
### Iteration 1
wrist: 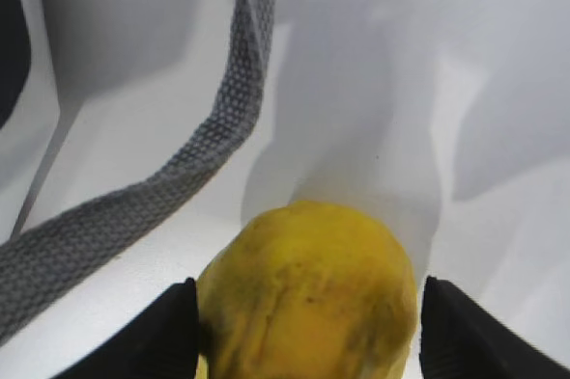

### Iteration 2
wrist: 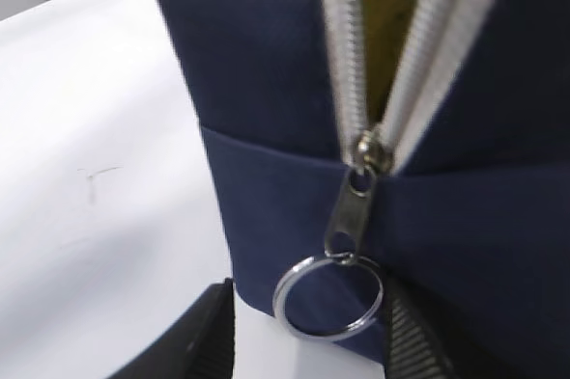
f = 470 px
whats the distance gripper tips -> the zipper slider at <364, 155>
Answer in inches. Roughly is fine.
approximately 2 inches

